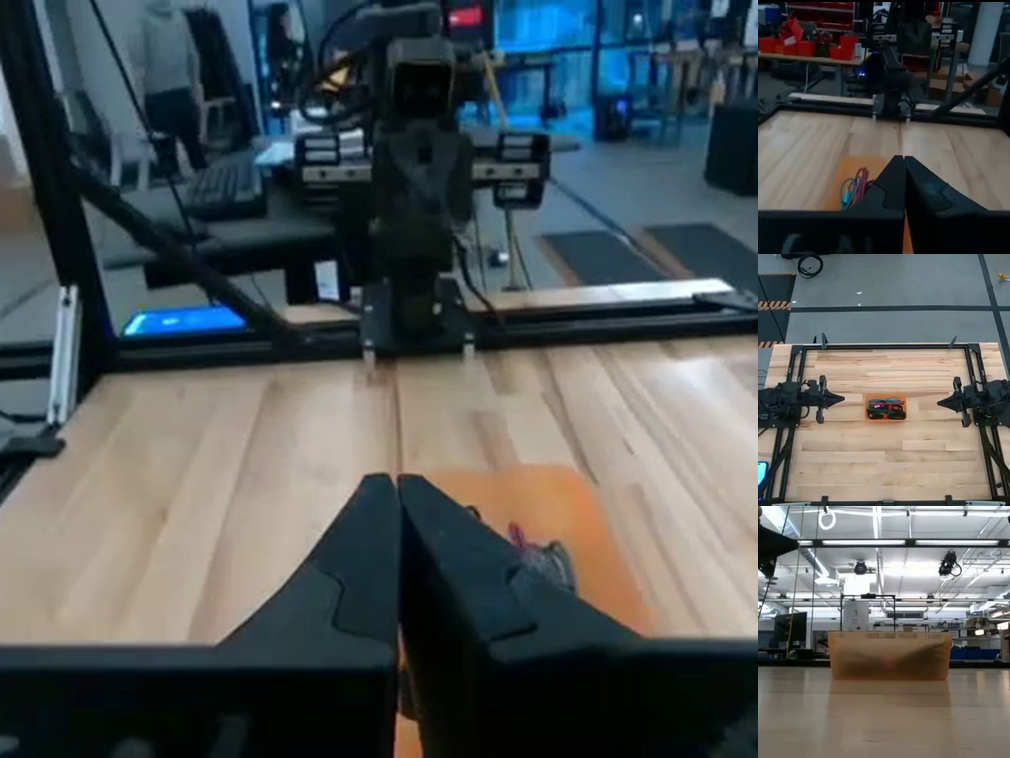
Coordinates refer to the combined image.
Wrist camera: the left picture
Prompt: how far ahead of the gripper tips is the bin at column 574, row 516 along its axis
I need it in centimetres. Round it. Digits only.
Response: 32

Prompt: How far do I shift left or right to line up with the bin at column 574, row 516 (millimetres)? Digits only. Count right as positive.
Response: +159

